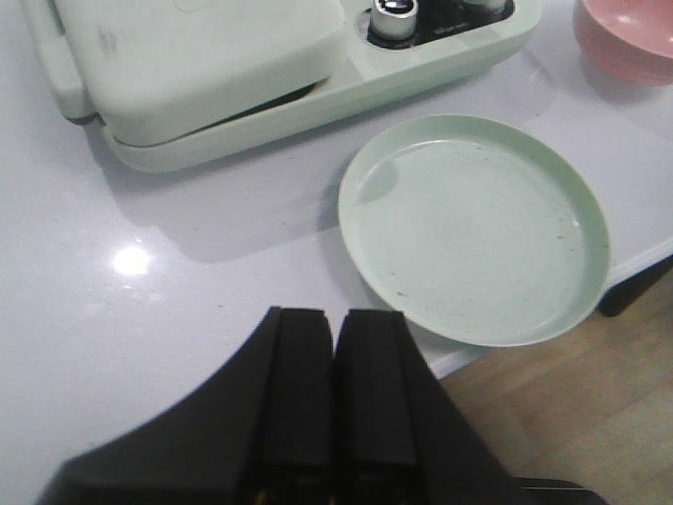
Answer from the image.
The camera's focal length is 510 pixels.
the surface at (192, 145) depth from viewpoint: 13.1 in
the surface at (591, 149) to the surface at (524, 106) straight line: 2.6 in
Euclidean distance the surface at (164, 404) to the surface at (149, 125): 6.4 in
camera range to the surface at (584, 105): 17.7 in
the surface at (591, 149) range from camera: 16.7 in
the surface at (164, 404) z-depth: 11.9 in
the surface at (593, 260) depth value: 13.9 in
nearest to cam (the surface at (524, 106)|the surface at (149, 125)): the surface at (149, 125)
